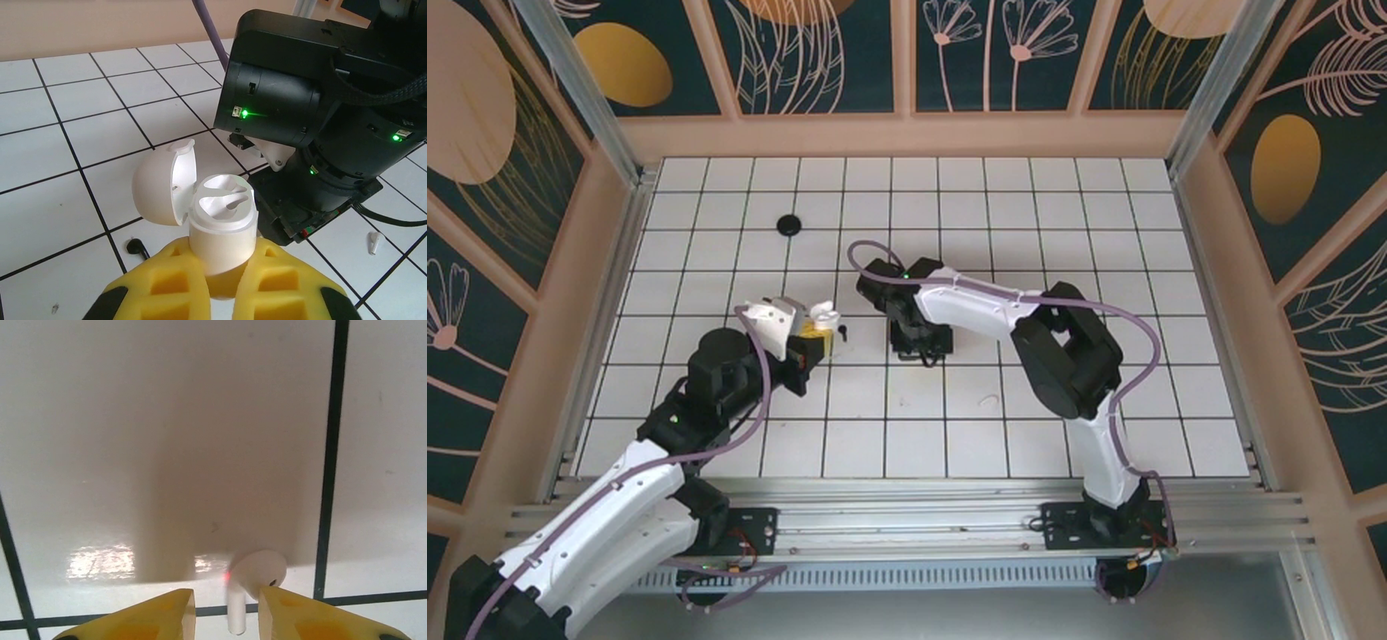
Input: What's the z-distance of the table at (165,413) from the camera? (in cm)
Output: 8.7 centimetres
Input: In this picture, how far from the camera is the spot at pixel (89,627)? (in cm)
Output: 6.7 centimetres
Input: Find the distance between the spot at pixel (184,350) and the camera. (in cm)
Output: 8.2 centimetres
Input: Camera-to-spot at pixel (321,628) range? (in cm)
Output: 6.9 centimetres
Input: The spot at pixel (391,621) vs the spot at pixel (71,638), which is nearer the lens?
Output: The spot at pixel (71,638)
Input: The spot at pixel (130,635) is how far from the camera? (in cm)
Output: 7.1 centimetres
